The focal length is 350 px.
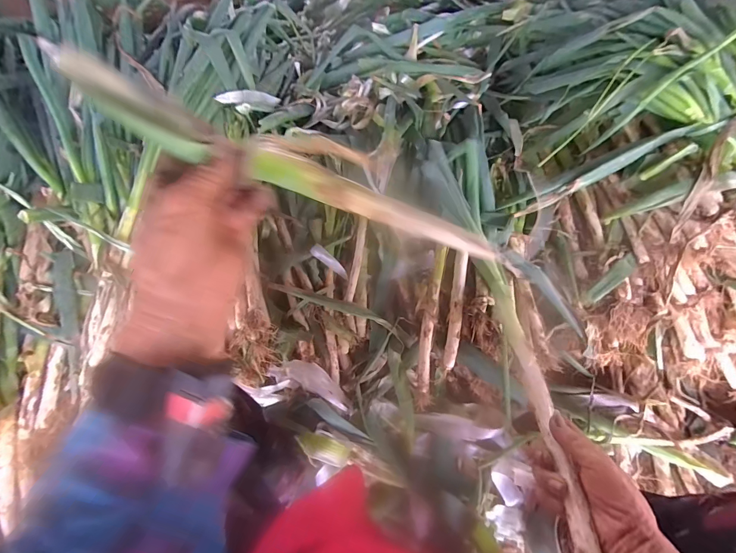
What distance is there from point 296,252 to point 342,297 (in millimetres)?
147

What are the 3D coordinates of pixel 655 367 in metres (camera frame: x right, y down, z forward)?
(0.613, 0.195, 0.742)

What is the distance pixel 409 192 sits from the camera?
0.842 m

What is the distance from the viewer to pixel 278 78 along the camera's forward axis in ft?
3.252

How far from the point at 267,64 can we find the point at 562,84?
79.6cm

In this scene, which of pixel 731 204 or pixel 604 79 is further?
pixel 604 79

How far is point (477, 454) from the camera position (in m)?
0.716

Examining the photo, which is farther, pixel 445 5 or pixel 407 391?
pixel 445 5

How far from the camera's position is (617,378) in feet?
2.535

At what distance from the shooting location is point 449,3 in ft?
4.075

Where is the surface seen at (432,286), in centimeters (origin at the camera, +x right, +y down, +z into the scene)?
(14.0, 2.3, 76.0)

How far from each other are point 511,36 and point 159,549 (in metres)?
1.248

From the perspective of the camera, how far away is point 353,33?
3.502 feet

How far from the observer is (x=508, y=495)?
2.202 ft

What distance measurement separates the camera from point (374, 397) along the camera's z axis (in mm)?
730

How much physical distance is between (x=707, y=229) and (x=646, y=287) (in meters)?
0.149

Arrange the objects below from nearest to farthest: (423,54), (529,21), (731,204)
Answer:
1. (731,204)
2. (529,21)
3. (423,54)

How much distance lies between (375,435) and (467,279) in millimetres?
382

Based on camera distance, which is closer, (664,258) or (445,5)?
(664,258)

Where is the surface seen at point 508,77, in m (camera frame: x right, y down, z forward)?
(0.399, -0.564, 0.987)

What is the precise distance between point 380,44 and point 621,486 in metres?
1.160

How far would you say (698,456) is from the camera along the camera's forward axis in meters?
0.691

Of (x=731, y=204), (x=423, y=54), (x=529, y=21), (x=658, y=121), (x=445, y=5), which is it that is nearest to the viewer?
(x=731, y=204)
